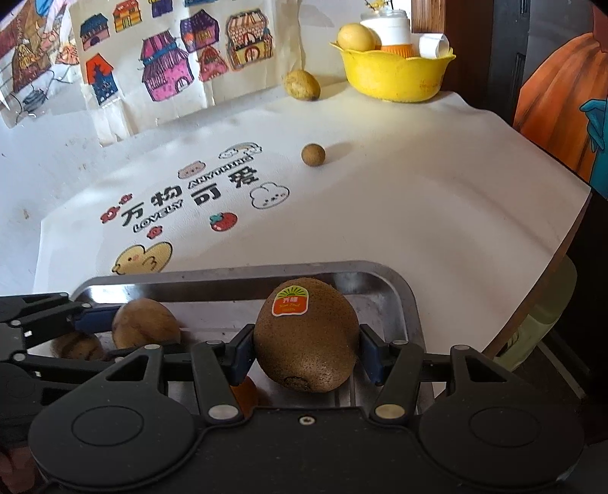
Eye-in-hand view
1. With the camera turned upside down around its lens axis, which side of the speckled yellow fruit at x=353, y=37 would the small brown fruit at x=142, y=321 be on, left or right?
right
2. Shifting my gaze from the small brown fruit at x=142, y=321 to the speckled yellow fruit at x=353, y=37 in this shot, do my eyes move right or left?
right
